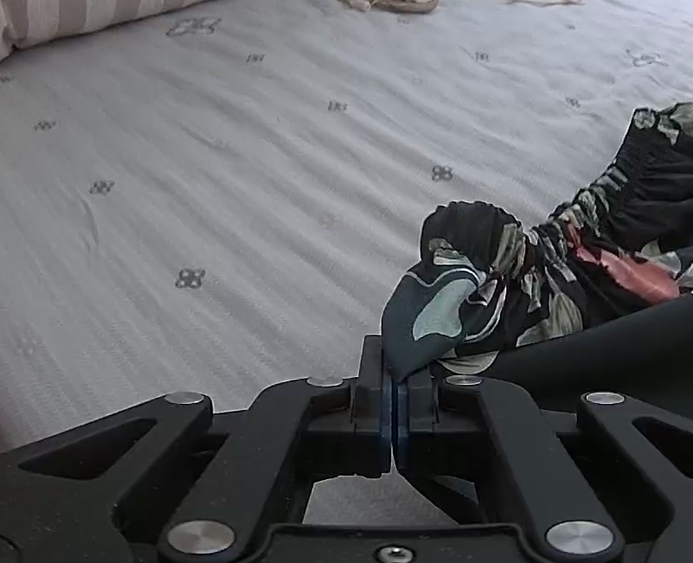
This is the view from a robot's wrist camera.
If you measured from the camera, would the spot at pixel (581,122) or the spot at pixel (362,260) be closer? the spot at pixel (362,260)
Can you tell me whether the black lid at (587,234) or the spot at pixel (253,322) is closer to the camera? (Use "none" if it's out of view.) none
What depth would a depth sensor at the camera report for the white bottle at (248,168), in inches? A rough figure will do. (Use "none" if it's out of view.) none
Check which of the spot at pixel (343,235) and the spot at pixel (501,42) is farther from the camera. the spot at pixel (501,42)
